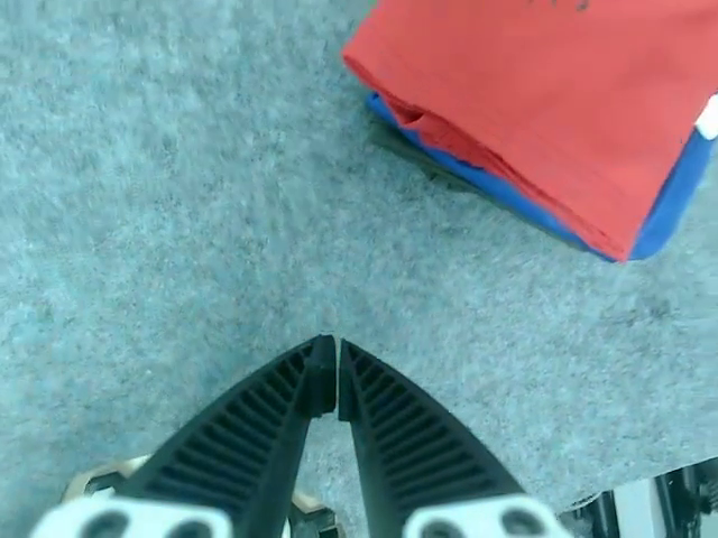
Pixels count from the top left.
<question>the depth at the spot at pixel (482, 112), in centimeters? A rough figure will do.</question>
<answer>20 centimeters.</answer>
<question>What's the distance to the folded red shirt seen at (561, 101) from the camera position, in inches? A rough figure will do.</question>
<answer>Looks like 8 inches.</answer>
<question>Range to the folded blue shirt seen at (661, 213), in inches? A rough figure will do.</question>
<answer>Somewhere near 9 inches.</answer>
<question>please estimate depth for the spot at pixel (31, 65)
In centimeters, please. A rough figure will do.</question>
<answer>22 centimeters.</answer>
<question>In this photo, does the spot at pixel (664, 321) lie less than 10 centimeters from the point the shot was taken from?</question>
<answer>no</answer>
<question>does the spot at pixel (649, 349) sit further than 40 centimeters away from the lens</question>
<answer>no</answer>
